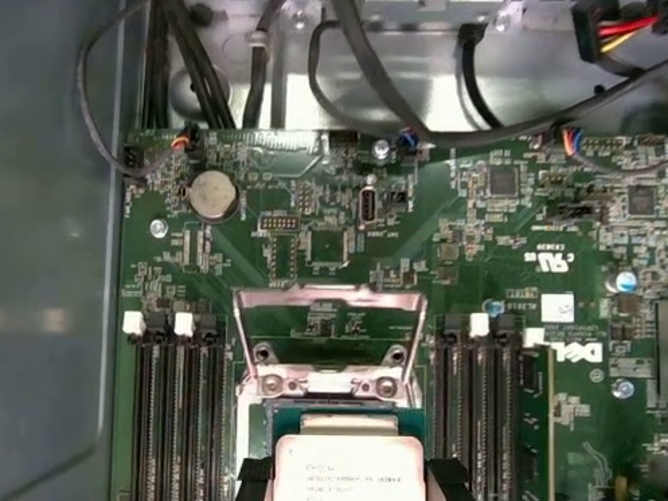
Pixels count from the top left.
what is distance of the coin battery located at (210,192) to the camera
[metres]
0.222

Checking: how far is point (661,407) from my camera right now, in metres?
0.218

How far back from the lens is the cpu cover located at (324,313), in metres?
0.222

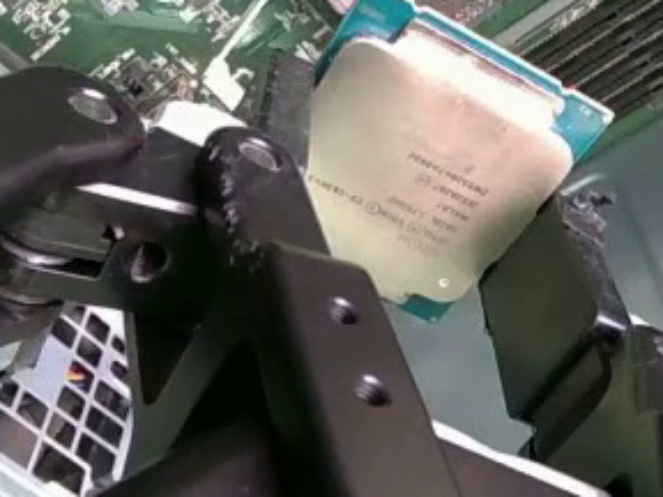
what is distance of point (139,304) to the camera
[metres]
0.108

Checking: how far is the cpu located at (429,166) from my camera right now, in metres?
0.145

How far back from the lens is point (187,279), in metres?
0.109

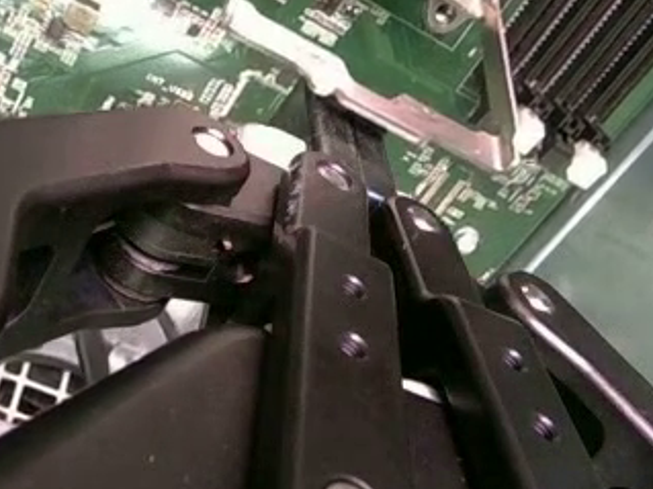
what is distance of point (359,477) to the camera
[metres]
0.069

Checking: how far is point (156,191) from my camera right now, in metres?
0.101

How far back from the lens is point (74,432), in metres?
0.066

